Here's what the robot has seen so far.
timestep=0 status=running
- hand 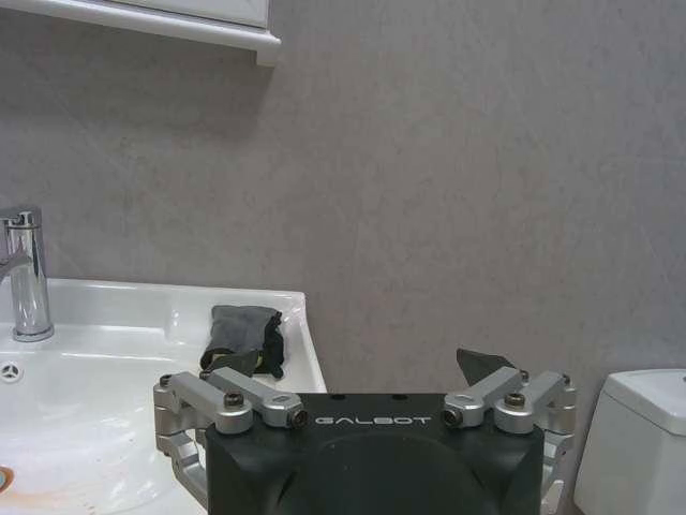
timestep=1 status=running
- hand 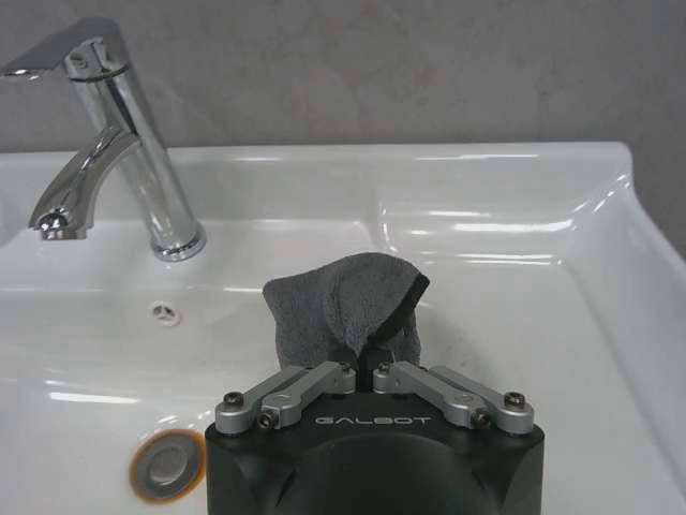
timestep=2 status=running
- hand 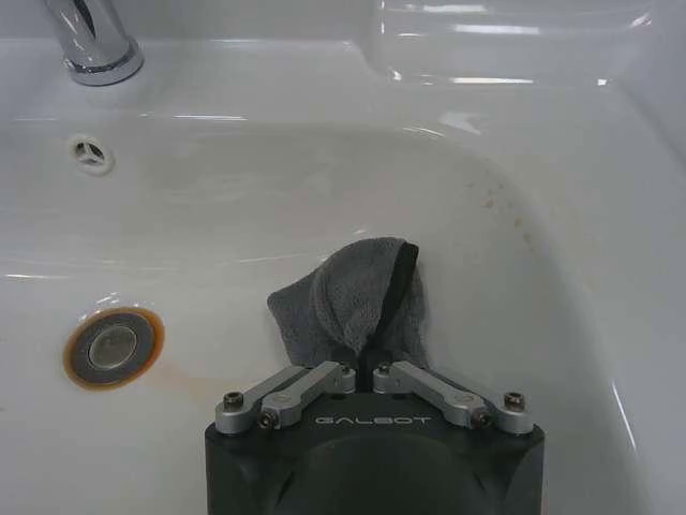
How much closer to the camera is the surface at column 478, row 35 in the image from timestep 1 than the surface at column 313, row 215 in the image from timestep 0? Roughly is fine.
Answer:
397 millimeters
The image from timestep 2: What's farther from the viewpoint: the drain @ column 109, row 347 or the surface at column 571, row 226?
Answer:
The drain @ column 109, row 347
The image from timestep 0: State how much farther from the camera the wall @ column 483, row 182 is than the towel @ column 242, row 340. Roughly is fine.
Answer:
190 millimeters
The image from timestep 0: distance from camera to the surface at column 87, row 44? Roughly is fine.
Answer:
597 millimeters
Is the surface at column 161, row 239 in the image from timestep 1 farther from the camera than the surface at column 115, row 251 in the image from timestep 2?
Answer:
Yes
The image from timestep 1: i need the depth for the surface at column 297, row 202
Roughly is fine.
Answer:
397 millimeters
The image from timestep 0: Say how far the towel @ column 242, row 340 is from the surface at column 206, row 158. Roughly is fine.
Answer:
299 millimeters
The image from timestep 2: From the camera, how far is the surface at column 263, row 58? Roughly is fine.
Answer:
294 millimeters
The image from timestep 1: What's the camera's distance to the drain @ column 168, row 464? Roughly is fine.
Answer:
371 millimeters
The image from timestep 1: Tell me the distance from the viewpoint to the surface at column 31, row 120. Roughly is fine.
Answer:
390 millimeters
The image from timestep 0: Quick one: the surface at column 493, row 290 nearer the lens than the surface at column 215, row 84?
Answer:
No
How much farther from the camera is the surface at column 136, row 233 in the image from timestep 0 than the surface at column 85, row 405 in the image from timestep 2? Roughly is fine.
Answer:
397 millimeters
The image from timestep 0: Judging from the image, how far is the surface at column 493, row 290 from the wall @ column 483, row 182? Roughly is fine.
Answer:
212 millimeters
